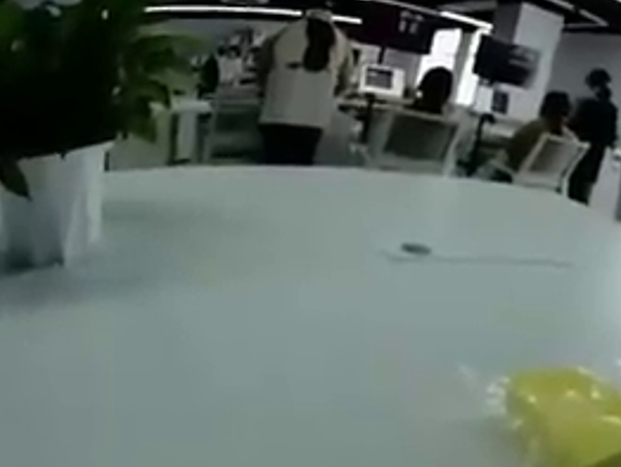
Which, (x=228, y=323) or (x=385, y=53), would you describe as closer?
(x=228, y=323)

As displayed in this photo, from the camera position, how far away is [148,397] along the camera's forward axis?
1.063 ft

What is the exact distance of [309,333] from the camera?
0.42 meters

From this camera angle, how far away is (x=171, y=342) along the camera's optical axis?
394 millimetres

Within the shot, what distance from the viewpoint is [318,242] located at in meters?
0.64

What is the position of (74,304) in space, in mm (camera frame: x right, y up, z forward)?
(-237, -50, 453)

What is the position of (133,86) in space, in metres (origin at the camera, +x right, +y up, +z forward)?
(-0.218, 0.177, 0.550)

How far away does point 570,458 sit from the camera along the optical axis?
0.22 metres

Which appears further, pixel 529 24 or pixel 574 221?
pixel 529 24

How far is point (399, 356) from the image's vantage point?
386 mm

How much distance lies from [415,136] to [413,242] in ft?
6.93

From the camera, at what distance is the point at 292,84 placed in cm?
262.0

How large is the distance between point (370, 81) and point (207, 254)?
3.10 meters

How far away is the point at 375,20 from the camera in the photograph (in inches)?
127.51

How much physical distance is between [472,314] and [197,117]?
3081mm

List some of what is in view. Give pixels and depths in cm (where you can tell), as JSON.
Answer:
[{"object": "white plant pot", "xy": [53, 202]}, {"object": "white tabletop", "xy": [261, 453], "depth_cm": 27.4}]

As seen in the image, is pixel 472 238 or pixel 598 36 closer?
pixel 472 238

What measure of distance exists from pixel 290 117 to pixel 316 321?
233.9 cm
